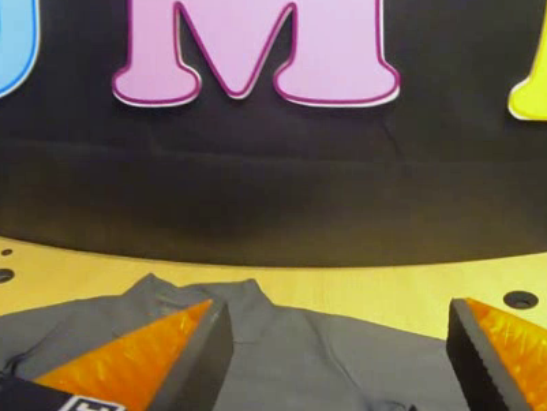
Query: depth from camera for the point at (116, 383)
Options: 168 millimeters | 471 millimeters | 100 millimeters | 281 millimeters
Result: 100 millimeters
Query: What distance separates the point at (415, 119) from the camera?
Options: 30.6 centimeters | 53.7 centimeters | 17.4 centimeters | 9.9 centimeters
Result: 53.7 centimeters
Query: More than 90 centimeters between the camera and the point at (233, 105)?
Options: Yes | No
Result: No
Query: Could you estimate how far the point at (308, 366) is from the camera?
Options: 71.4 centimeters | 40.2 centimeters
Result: 40.2 centimeters
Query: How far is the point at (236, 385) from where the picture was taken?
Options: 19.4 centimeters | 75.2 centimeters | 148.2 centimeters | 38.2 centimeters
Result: 38.2 centimeters
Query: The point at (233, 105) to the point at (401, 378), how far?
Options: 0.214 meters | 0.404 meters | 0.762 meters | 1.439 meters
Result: 0.404 meters
